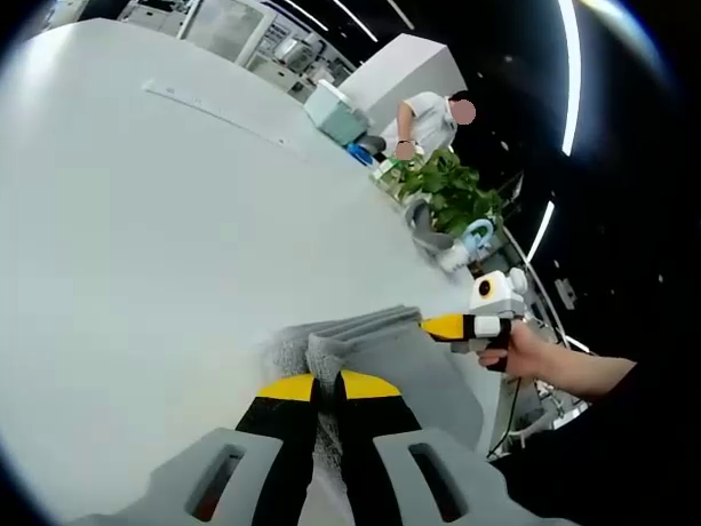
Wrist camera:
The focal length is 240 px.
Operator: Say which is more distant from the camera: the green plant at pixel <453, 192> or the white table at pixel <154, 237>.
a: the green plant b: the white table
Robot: a
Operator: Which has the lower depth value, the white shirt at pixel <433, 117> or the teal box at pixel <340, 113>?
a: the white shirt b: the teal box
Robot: b
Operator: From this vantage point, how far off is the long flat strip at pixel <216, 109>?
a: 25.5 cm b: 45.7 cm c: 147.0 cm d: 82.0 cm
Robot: a
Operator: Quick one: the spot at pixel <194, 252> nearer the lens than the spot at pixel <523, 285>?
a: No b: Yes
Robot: b
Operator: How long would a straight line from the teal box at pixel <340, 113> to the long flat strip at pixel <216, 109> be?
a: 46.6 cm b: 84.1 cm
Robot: a
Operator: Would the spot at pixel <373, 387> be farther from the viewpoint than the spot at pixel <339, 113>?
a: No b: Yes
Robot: a
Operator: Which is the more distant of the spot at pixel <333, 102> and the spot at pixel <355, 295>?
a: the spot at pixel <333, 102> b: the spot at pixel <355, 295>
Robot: a
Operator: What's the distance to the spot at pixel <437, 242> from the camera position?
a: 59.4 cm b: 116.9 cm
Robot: a
